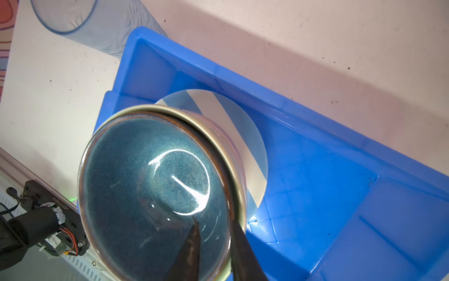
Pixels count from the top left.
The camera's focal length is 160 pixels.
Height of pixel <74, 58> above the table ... 0 centimetres
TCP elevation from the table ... 17 centimetres
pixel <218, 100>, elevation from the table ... 5 centimetres
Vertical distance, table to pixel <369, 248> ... 5 centimetres
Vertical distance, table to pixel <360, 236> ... 3 centimetres
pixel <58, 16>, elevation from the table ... 14 centimetres
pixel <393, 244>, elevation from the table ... 6 centimetres
